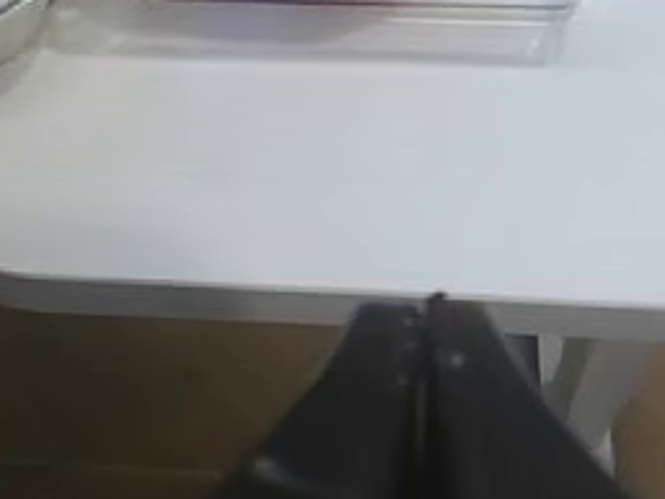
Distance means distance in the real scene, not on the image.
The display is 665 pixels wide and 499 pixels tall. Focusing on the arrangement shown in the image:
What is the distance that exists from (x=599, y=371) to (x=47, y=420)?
56.6cm

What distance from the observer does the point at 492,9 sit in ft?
1.110

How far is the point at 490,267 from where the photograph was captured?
30.0cm

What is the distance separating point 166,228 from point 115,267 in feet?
0.051

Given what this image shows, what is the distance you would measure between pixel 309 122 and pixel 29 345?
86.9 centimetres

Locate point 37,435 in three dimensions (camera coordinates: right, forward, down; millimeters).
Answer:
(-245, 1100, 154)

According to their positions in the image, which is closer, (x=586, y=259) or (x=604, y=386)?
(x=586, y=259)

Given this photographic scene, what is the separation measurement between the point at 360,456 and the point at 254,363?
1058 mm

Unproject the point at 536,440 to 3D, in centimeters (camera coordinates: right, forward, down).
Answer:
(1.4, 8.7, 1.3)

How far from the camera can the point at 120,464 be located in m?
1.090

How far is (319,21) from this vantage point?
336 millimetres

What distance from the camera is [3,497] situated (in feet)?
3.522

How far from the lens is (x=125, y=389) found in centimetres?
111.9

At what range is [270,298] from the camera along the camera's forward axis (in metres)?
0.299

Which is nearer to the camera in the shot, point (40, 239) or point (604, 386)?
point (40, 239)

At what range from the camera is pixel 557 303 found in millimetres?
296

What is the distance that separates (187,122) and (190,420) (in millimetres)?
810

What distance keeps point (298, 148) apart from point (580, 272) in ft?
0.250

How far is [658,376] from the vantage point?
3.722 feet

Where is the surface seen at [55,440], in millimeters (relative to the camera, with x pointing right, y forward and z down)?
(-230, 1100, 158)
